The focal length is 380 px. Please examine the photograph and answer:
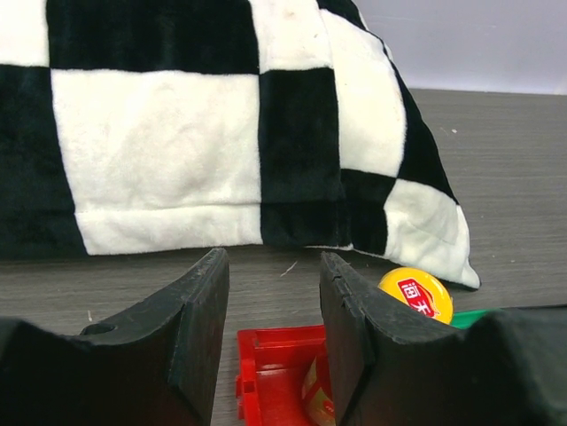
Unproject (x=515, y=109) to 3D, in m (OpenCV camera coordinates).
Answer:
(0.382, -0.170, 0.631)

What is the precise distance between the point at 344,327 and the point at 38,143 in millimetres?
263

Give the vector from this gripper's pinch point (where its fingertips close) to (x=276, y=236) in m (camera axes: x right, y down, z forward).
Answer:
(-0.002, 0.001, 0.170)

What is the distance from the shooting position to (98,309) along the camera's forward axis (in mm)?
335

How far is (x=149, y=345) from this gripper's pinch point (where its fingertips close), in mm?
90

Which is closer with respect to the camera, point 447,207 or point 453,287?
point 447,207

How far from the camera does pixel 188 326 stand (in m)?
0.082

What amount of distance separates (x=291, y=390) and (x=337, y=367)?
0.233 m

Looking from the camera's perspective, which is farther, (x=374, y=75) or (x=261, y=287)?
(x=261, y=287)

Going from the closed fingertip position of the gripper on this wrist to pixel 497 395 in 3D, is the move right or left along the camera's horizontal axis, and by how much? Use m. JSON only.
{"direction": "right", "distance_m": 0.024}

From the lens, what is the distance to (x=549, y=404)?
3.0cm

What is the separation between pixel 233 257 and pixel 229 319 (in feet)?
0.215

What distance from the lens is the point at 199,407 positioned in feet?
0.309

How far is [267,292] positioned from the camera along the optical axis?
0.367 m

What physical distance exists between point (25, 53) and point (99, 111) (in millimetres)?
58

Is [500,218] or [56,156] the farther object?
[500,218]

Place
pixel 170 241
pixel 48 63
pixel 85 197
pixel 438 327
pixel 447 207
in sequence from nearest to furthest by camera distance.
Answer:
pixel 438 327 → pixel 48 63 → pixel 85 197 → pixel 170 241 → pixel 447 207

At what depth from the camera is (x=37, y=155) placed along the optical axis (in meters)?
0.267

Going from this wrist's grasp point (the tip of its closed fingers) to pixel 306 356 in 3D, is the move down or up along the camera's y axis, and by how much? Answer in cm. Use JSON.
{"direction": "down", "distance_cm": 9.7}

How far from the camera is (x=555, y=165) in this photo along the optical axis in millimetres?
551

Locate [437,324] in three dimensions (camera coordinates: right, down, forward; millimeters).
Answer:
(32, 23, 80)

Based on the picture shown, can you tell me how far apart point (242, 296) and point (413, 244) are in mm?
166

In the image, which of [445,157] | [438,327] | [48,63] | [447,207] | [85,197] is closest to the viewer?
[438,327]

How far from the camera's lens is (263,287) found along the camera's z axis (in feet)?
1.212

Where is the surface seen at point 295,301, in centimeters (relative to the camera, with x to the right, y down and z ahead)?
(1.1, 8.4, 36.5)

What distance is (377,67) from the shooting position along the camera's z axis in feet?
1.113

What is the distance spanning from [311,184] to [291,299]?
4.77 inches
